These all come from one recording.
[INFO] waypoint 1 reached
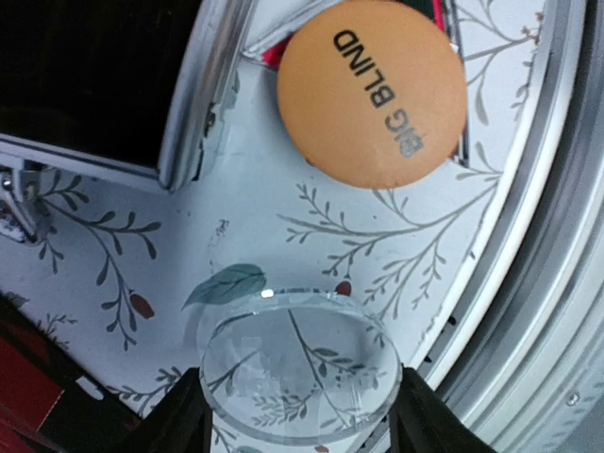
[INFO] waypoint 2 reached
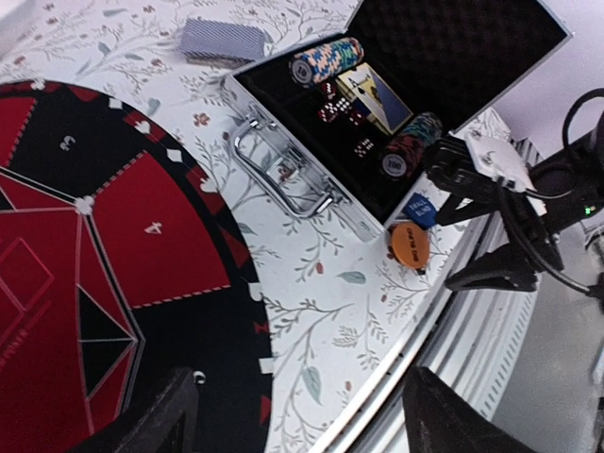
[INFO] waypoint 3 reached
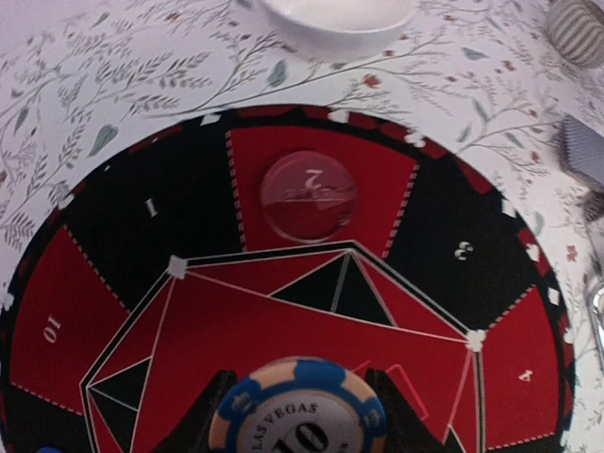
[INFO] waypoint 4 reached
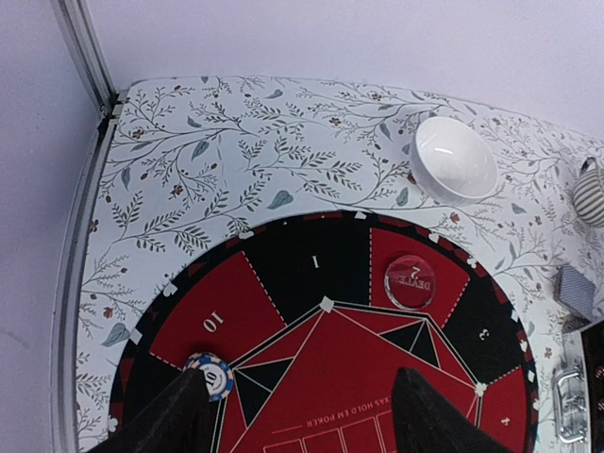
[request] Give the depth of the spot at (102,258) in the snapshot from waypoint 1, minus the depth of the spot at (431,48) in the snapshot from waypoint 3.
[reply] -16.0 centimeters
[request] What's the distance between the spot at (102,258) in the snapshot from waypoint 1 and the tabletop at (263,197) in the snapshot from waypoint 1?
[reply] 6.1 centimeters
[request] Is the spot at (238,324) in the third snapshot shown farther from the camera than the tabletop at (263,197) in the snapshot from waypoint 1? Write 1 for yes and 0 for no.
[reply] 1
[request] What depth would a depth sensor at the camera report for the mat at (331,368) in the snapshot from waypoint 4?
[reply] 28.4 centimeters
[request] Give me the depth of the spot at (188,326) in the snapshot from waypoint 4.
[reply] 28.2 centimeters
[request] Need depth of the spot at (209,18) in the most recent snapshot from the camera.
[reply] 33.6 centimeters
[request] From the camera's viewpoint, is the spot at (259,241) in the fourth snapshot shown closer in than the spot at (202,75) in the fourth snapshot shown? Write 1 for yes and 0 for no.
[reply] 1
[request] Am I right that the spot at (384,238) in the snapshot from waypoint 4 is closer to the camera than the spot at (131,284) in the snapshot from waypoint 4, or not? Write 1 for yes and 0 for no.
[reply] 0
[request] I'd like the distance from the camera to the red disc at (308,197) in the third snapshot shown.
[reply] 20.2 centimeters
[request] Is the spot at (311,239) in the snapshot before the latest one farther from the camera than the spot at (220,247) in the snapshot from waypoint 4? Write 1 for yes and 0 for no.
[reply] 0
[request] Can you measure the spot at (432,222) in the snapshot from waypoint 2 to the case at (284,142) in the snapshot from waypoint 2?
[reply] 17.9 centimeters
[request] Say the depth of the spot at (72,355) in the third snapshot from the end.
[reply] 17.1 centimeters
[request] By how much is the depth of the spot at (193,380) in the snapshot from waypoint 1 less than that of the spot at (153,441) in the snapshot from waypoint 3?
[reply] 7.8 centimeters
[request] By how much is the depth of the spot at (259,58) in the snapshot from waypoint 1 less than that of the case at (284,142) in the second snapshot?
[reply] 20.4 centimeters
